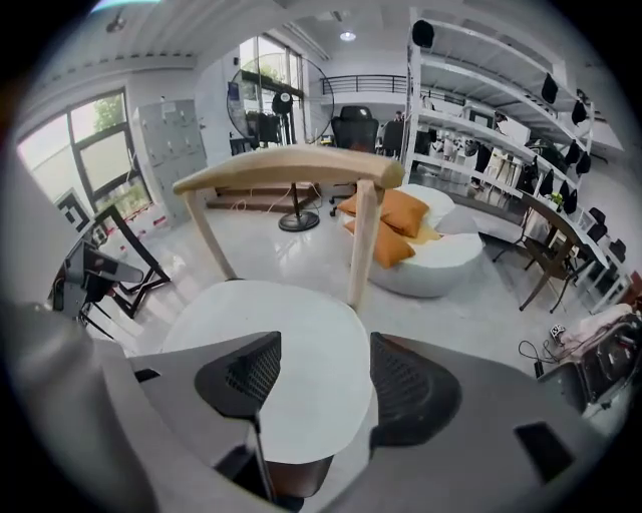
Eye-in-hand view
By my estimate, the pouf @ <441, 257> is 0.7 meters from the camera.
The z-distance from the camera to the orange pillows @ <396, 215> is 0.9 meters.
The 3D distance between the orange pillows @ <396, 215> and the pouf @ <441, 257> comes to 0.4 meters.
Between the spot at pixel <245, 120> and the spot at pixel <319, 237>, the more distant from the lens is the spot at pixel <245, 120>.
Comparing the spot at pixel <198, 262> with the spot at pixel <323, 219>, the nearer to the camera is the spot at pixel <198, 262>.
Of the pair the spot at pixel <379, 319> and the spot at pixel <310, 231>, the one farther out is the spot at pixel <310, 231>.
